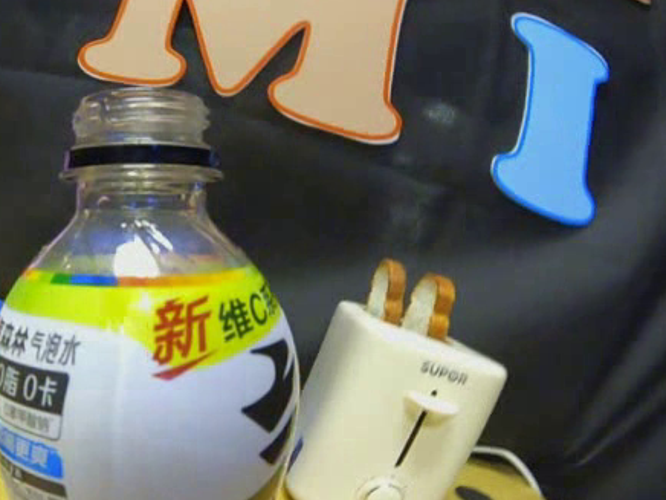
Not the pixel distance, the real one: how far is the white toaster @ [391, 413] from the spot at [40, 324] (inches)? 10.8 in or so.
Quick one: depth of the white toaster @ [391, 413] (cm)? 29.8 cm from the camera.
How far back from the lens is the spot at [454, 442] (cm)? The spot at [454, 442] sits about 29.8 cm away.
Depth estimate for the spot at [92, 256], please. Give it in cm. Somewhere near 6.4 cm.
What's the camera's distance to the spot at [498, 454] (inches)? Somewhere near 21.5 in.
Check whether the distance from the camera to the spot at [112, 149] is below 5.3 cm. No
